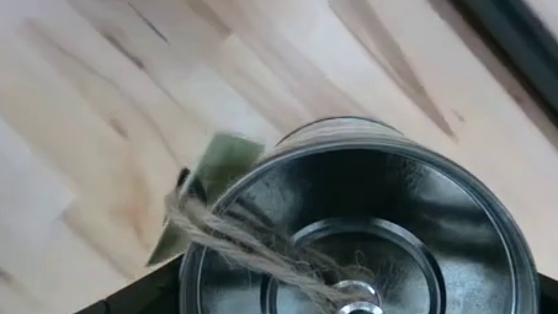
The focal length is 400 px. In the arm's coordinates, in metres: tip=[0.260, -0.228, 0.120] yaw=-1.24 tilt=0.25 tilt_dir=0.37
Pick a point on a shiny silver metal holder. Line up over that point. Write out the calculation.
Shiny silver metal holder: pixel (356, 285)
Where the gripper would land: (342, 269)
Error right in the image ≈ 0.000 m
Error up in the image ≈ 0.003 m
Image right, in the arm's axes = (cos(yaw), sin(yaw)) = (cos(-1.24), sin(-1.24)) = (0.325, -0.946)
Image up, in the arm's axes = (-sin(yaw), cos(yaw)) = (0.946, 0.325)
Move = error right * image right + error up * image up = 0.000 * (0.325, -0.946) + 0.003 * (0.946, 0.325) = (0.003, 0.001) m
Target = tip + move = (0.260, -0.228) + (0.003, 0.001) = (0.263, -0.227) m
Distance to move = sqrt(0.003^2 + 0.001^2) = 0.003 m
Lined up to begin with (within 0.02 m)? 0.003 < 0.02, so yes
